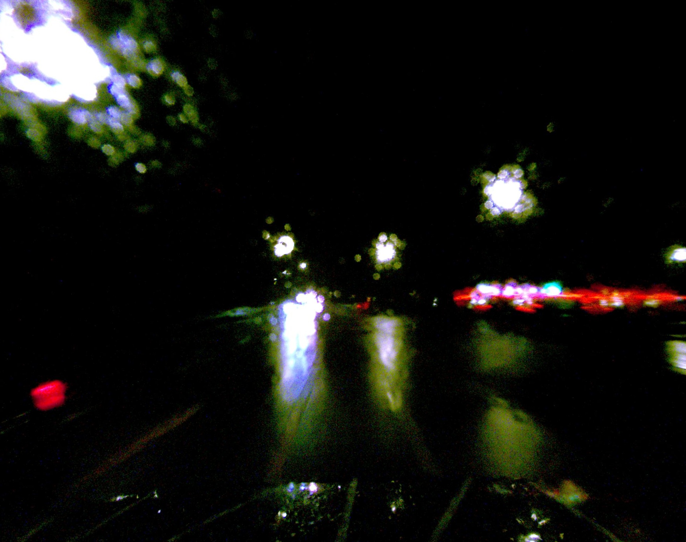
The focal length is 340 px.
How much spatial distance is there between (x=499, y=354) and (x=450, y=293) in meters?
27.6

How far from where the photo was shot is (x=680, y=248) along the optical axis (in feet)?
50.9

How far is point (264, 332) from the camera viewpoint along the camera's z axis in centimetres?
1948

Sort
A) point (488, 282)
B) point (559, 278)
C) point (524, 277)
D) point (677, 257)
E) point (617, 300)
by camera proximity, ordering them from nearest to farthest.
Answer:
point (677, 257) < point (559, 278) < point (524, 277) < point (488, 282) < point (617, 300)

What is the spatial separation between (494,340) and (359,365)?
7.96m

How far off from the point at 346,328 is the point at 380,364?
11759 mm

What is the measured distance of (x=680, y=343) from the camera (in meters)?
12.4

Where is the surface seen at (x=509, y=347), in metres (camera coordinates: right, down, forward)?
(6.00, 2.79, 11.96)

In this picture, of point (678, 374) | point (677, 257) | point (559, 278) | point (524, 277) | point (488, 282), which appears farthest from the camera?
point (488, 282)

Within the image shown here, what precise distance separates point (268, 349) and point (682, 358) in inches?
518

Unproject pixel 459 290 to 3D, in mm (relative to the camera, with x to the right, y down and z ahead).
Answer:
(13992, 2373, 40567)

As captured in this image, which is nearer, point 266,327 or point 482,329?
point 482,329

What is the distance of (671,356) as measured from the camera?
9.58m

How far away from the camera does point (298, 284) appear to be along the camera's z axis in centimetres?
7430

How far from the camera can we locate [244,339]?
1645 cm

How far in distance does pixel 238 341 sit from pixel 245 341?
421 millimetres

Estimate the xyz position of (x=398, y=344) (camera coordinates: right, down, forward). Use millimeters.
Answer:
(2130, 2893, 13111)

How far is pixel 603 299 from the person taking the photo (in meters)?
46.6

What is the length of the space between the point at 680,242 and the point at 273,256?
4405 cm

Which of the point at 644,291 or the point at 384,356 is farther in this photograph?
the point at 644,291

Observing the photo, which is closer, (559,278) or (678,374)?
(678,374)

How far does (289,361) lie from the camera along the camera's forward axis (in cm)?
985

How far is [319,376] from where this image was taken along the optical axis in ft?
25.4
